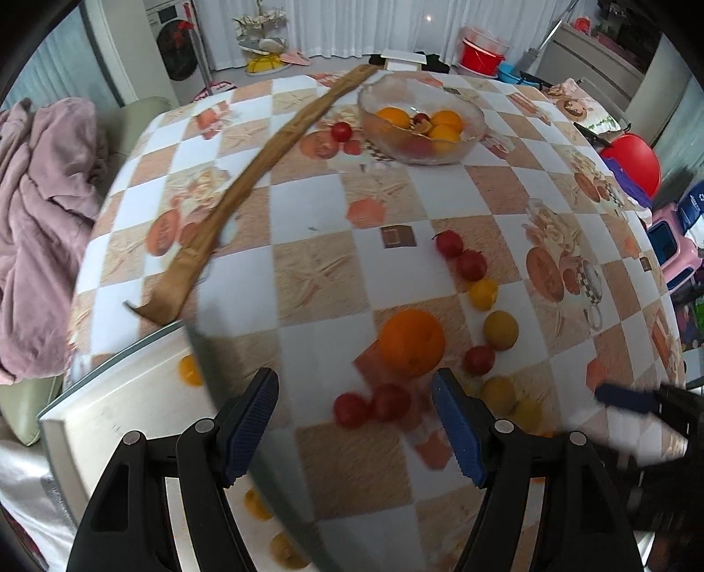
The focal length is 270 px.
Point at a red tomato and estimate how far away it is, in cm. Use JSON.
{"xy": [350, 408], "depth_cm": 14.2}
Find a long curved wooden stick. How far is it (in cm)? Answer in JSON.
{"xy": [167, 300], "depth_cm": 17.5}
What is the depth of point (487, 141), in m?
0.26
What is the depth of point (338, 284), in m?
0.19
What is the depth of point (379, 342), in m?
0.16
